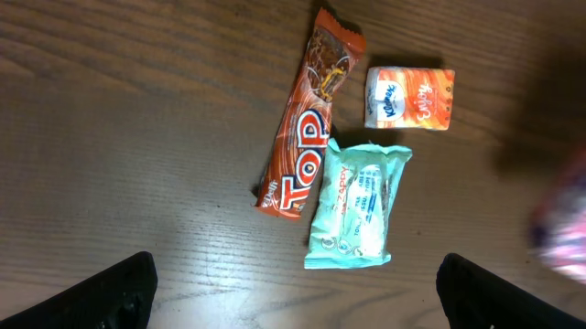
### Looking at the snack packet seen at (409, 92), how wide is it? Roughly is fine.
Edge to edge, the snack packet seen at (409, 92) spans 2 inches.

### Measure the snack packet seen at (409, 92) for me, longest side. Roughly is fine.
The length of the snack packet seen at (409, 92) is about 3 inches.

### Distance from the snack packet seen at (409, 92) to the teal packet seen at (363, 167)? Roughly is fine.
The real-world distance between the teal packet seen at (363, 167) and the snack packet seen at (409, 92) is approximately 3 inches.

